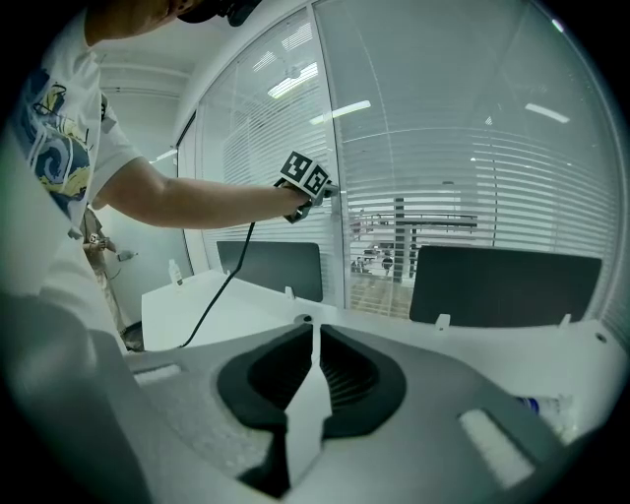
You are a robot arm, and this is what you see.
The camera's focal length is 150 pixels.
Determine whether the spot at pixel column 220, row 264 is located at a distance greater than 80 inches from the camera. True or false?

False

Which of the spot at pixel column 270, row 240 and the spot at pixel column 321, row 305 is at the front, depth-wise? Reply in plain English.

The spot at pixel column 321, row 305 sits closer.

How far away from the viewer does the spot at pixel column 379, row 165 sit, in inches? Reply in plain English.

Approximately 15.5 inches.

